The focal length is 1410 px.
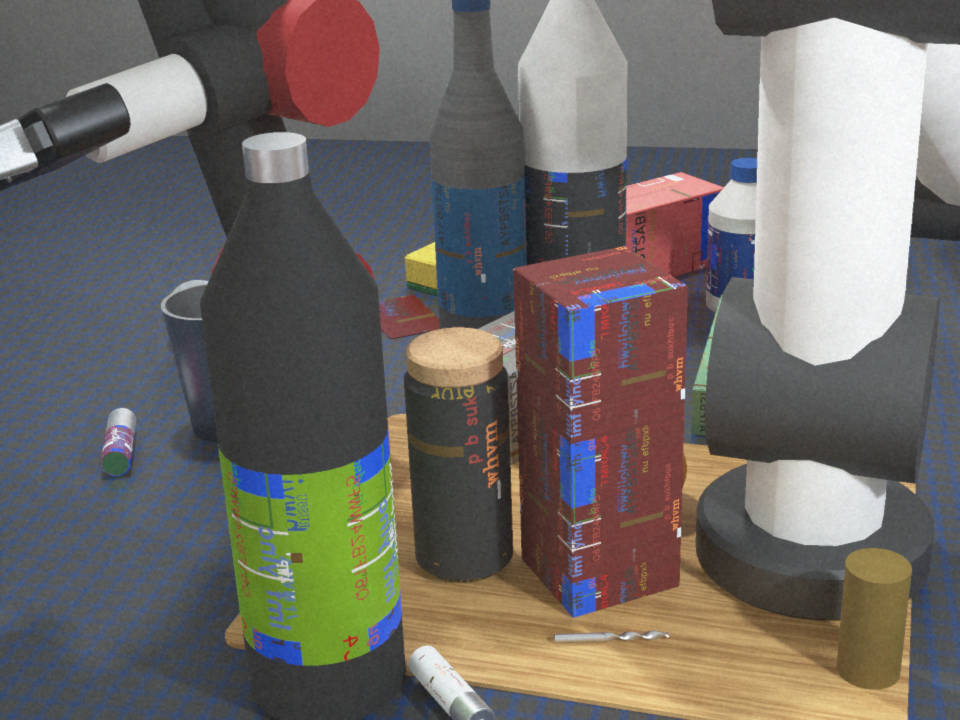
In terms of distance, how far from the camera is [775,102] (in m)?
0.731

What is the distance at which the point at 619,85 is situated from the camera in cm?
111.6

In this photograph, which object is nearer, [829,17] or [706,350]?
[829,17]

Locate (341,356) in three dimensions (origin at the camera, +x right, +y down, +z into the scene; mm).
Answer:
(-66, -2, 677)

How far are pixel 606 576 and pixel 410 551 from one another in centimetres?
14.2

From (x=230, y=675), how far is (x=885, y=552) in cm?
37.3

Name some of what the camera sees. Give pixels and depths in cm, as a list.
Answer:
- card [406,317]: 126.6 cm

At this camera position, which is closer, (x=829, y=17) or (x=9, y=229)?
(x=829, y=17)

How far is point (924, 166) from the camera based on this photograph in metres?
0.916

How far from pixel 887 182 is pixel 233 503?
1.234 ft

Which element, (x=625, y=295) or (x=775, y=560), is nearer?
(x=625, y=295)

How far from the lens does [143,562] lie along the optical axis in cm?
91.7

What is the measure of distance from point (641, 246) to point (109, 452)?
0.529 m

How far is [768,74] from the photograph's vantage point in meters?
0.731

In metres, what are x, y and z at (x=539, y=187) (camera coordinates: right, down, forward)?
(0.048, -0.140, 1.145)

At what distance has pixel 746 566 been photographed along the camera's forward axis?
831 mm

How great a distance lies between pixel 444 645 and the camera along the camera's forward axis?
819mm

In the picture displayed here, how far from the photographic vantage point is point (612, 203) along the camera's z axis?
1151 millimetres
